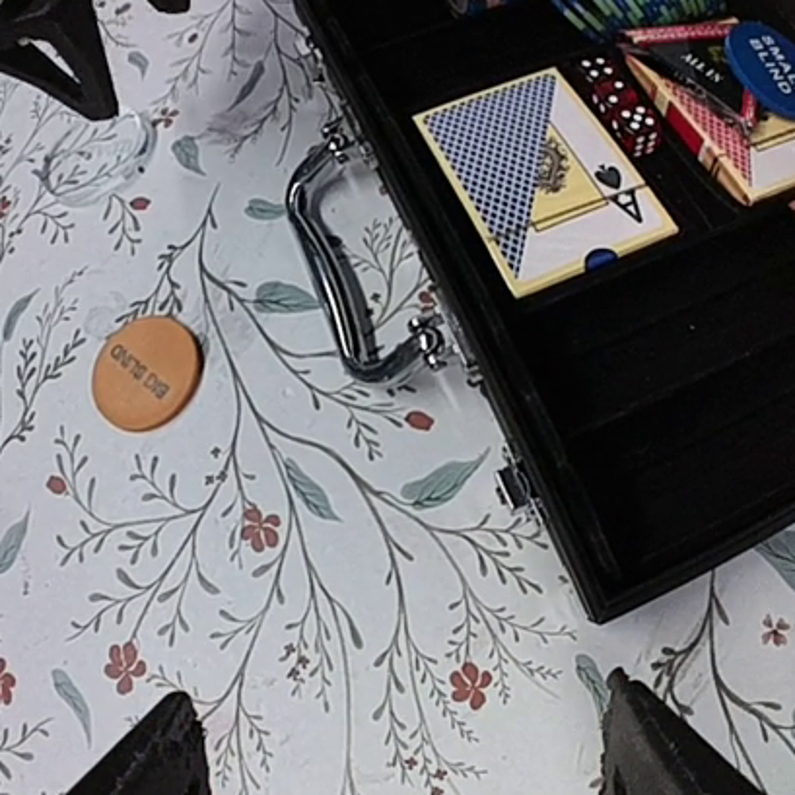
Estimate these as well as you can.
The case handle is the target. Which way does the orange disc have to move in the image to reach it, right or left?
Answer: right
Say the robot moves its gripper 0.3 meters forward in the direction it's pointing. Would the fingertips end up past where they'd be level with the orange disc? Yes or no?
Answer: Yes.
